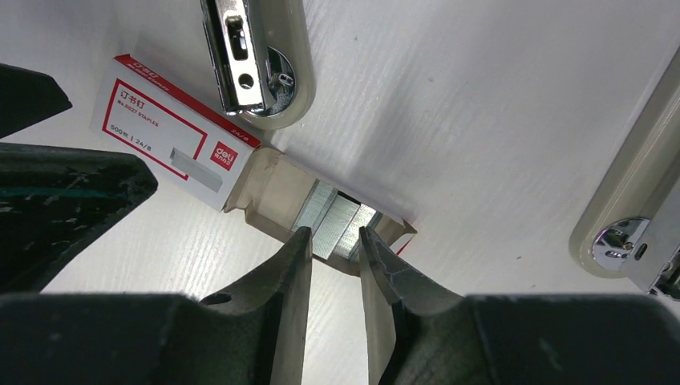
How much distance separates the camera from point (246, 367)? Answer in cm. Depth: 5.4 cm.
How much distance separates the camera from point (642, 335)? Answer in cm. Depth: 3.2 cm.
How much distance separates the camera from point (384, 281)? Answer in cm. Depth: 8.6 cm.
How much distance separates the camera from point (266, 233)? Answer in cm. Depth: 17.5 cm.
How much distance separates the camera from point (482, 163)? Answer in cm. Depth: 15.4 cm.
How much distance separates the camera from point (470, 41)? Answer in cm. Depth: 13.4 cm.
